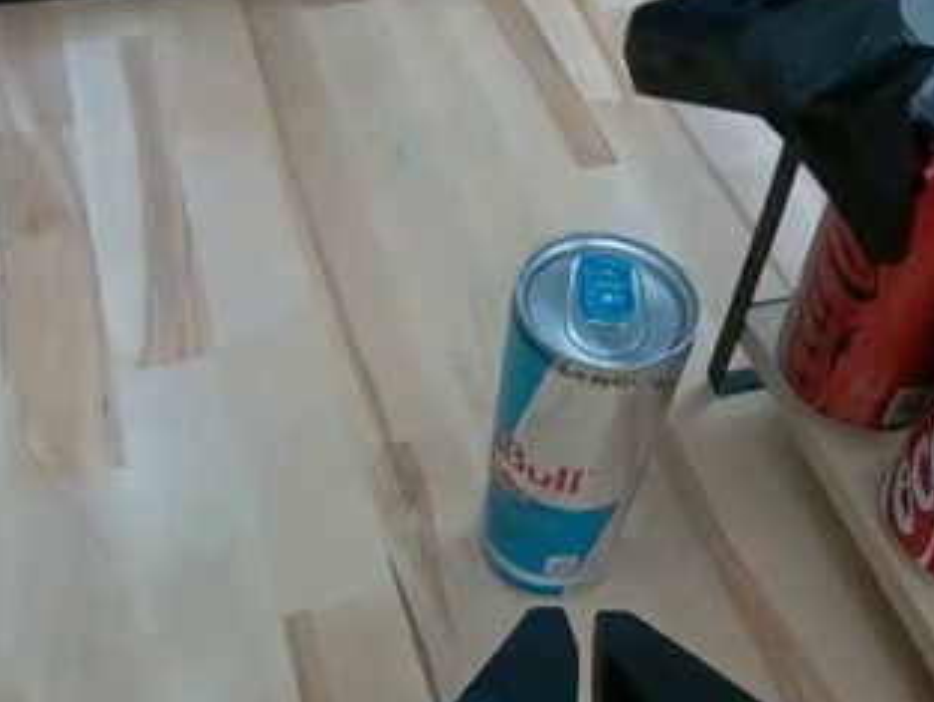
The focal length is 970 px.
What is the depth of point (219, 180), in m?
0.474
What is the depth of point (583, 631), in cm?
34.6
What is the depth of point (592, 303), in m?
0.269
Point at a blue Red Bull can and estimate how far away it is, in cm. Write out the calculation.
Position in the image: (598, 342)
Edge pixels: (499, 403), (662, 427)
Span in pixels = √((662 − 499)² + (427 − 403)²) = 165 px
Real span ≈ 4.9 cm
Distance = focal length × real span ÷ span in pixels = 970 × 4.9 ÷ 165 = 28.8 cm
